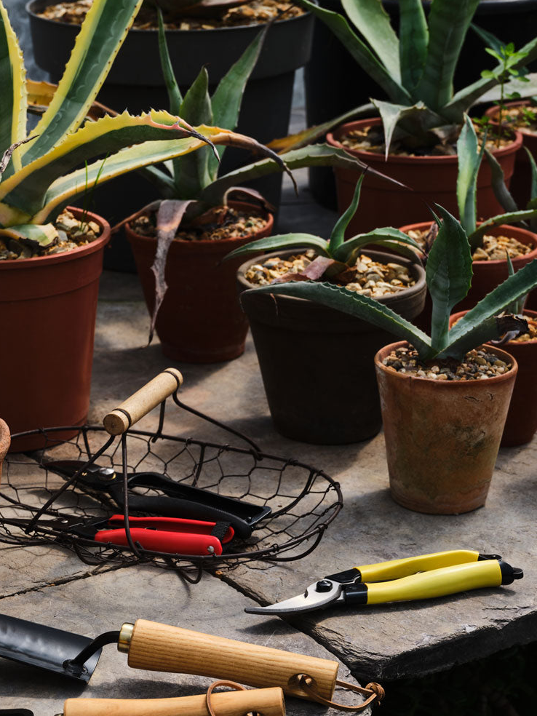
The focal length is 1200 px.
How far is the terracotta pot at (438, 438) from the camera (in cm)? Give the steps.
Endpoints: (477, 348), (476, 509)
Actual span ≈ 30.1 cm
Span in pixels = √((477 − 476)² + (509 − 348)²) = 161 px
Depth = focal length × actual span / span in pixels = 1200 × 30.1 / 161 = 224.3 cm
